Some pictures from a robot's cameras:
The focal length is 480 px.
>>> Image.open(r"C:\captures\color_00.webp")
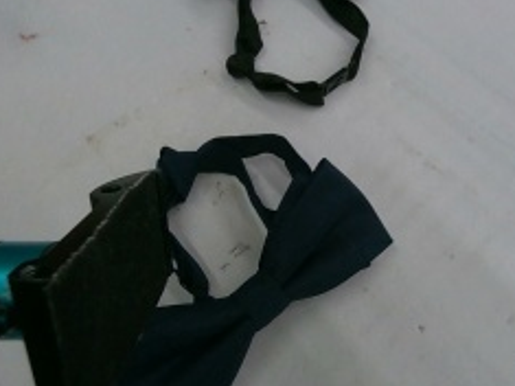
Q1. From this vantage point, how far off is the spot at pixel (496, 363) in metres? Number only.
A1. 0.181

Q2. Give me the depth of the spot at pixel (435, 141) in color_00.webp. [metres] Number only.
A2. 0.235

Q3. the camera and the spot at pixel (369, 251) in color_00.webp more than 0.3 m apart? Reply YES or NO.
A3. NO

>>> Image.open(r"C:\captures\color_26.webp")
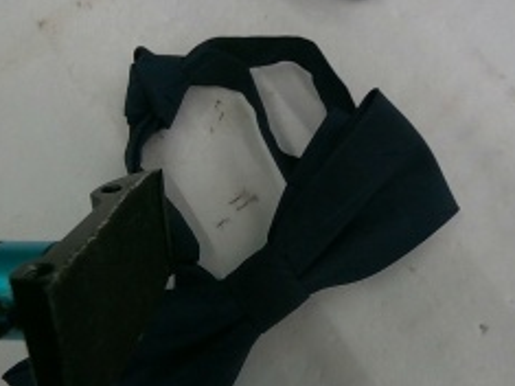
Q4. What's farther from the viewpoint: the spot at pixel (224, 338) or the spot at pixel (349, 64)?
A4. spot at pixel (349, 64)

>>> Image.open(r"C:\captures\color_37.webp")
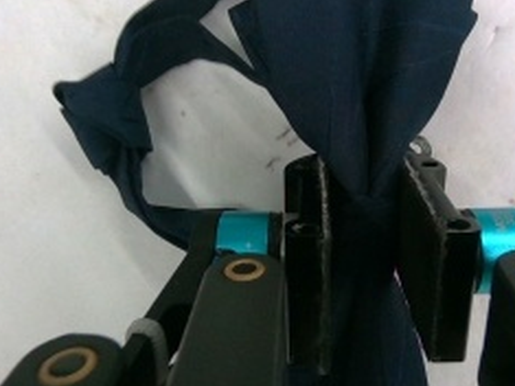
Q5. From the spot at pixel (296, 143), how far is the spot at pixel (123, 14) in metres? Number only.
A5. 0.061

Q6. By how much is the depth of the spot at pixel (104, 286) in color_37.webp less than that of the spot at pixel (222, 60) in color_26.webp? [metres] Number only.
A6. 0.028

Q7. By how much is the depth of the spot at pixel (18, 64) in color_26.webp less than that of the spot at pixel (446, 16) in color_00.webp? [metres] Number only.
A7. 0.105

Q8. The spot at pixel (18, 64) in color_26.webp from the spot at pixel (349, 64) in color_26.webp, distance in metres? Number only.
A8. 0.116

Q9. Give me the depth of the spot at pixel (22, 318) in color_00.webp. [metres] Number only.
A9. 0.066

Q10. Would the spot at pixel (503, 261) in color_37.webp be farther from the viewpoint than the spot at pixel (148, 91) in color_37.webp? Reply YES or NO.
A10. NO

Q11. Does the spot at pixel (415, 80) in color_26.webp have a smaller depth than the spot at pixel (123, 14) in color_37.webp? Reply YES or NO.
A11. NO

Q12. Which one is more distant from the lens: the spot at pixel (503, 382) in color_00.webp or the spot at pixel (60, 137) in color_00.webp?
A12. spot at pixel (60, 137) in color_00.webp

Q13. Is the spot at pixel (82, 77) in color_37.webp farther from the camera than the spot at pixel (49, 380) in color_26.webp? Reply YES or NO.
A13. YES

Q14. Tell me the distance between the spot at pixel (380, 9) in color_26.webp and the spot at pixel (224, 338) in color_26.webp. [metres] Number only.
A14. 0.125

